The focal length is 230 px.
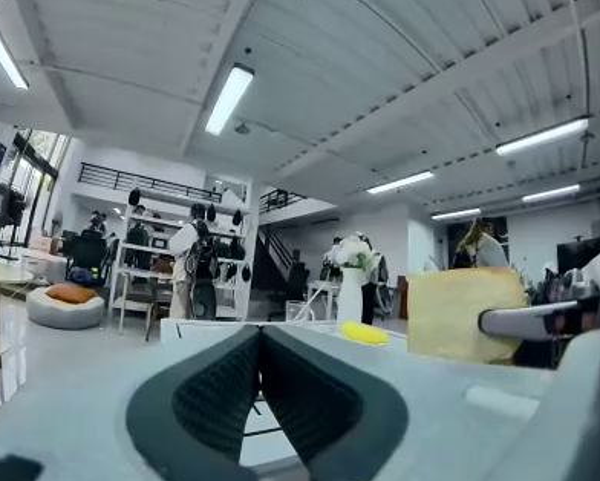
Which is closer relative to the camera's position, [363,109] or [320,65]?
[320,65]

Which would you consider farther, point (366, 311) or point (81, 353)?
point (366, 311)

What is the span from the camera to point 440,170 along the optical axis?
3.918 m

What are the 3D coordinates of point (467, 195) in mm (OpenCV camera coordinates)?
(3970, -944, 4919)

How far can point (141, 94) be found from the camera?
209.6cm

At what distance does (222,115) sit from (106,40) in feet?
4.876

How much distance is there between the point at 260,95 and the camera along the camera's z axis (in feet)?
7.694

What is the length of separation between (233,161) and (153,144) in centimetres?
150.2

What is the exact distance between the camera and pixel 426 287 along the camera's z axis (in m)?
0.266

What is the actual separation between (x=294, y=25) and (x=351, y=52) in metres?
0.588

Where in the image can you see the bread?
[466, 314]

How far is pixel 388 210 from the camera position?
557.5cm

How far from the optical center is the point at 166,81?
1967 mm

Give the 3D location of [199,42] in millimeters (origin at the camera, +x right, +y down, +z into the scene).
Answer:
(-859, -1819, 1518)

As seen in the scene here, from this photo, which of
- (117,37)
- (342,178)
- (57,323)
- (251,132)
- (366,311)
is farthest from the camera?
(342,178)

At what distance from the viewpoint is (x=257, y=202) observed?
4.217 metres

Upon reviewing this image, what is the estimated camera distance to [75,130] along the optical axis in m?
2.406

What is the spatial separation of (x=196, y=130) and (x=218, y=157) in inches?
33.82
